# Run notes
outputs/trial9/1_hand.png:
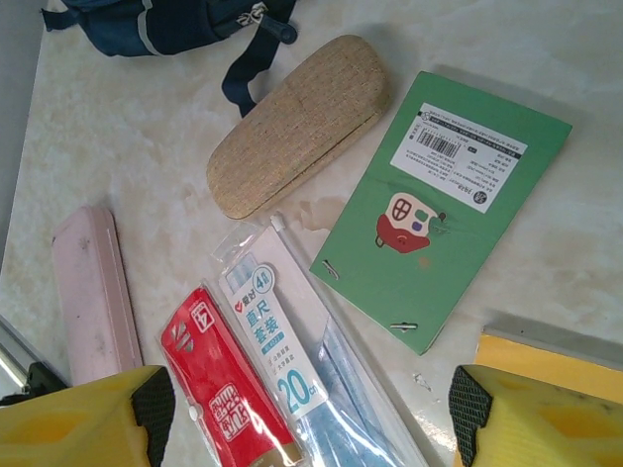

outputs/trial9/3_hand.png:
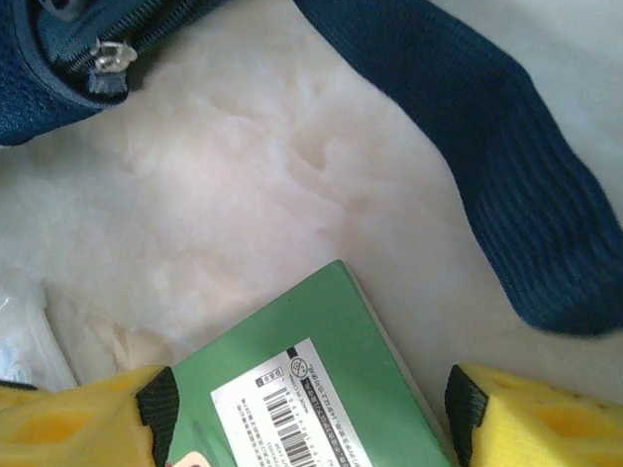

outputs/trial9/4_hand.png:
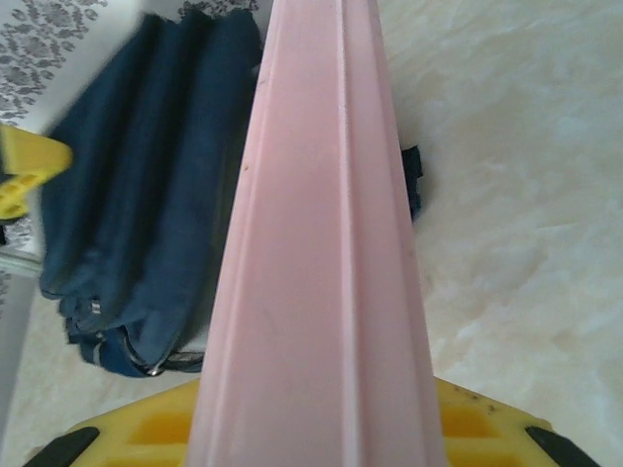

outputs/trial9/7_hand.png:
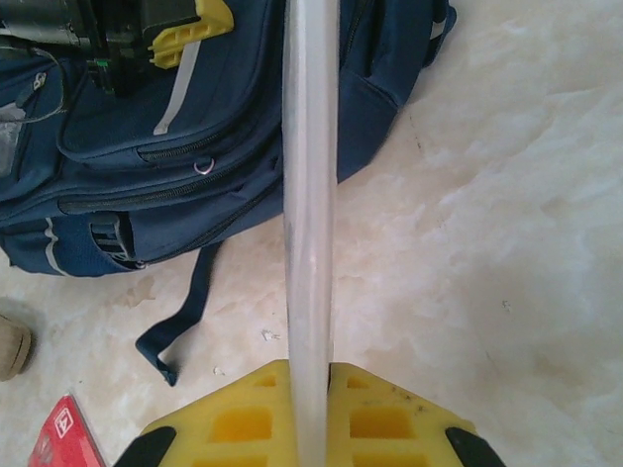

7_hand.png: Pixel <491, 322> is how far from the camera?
about 20.3 centimetres

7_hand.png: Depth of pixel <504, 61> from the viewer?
about 24.5 centimetres

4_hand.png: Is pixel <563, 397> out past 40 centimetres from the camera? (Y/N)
N

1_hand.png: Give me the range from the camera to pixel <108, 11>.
about 35.2 centimetres

